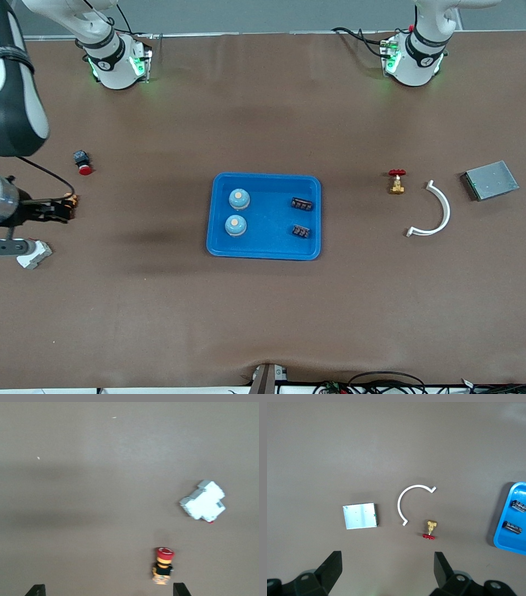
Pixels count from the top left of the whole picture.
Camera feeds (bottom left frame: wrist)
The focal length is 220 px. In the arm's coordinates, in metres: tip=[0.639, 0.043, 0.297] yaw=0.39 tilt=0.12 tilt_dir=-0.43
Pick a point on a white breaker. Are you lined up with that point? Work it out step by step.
White breaker: pixel (203, 501)
Going straight down, the gripper lands at: (105, 508)
Error right in the picture ≈ 0.201 m
Error up in the picture ≈ 0.015 m
Picture right, in the arm's axes = (cos(yaw), sin(yaw)) = (cos(0.39), sin(0.39)) = (0.925, 0.380)
Picture up, in the arm's axes = (-sin(yaw), cos(yaw)) = (-0.380, 0.925)
Move = error right · picture right + error up · picture up = 0.201 · (0.925, 0.380) + 0.015 · (-0.380, 0.925) = (0.180, 0.090) m
Goal = tip + move = (0.639, 0.043) + (0.180, 0.090) = (0.819, 0.133) m
Length of the move = √(0.180² + 0.090²) = 0.201 m
Lined up (within 0.02 m)? 0.201 ≥ 0.02, so no
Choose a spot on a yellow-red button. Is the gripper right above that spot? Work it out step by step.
Yellow-red button: pixel (163, 565)
Going straight down, the gripper lands at: (105, 508)
Error right in the picture ≈ 0.121 m
Error up in the picture ≈ -0.126 m
Picture right, in the arm's axes = (cos(yaw), sin(yaw)) = (cos(0.39), sin(0.39)) = (0.925, 0.380)
Picture up, in the arm's axes = (-sin(yaw), cos(yaw)) = (-0.380, 0.925)
Move = error right · picture right + error up · picture up = 0.121 · (0.925, 0.380) + (-0.126) · (-0.380, 0.925) = (0.160, -0.071) m
Goal = tip + move = (0.639, 0.043) + (0.160, -0.071) = (0.799, -0.028) m
Length of the move = √(0.160² + (-0.071)²) = 0.175 m
Lined up (within 0.02 m)? 0.175 ≥ 0.02, so no
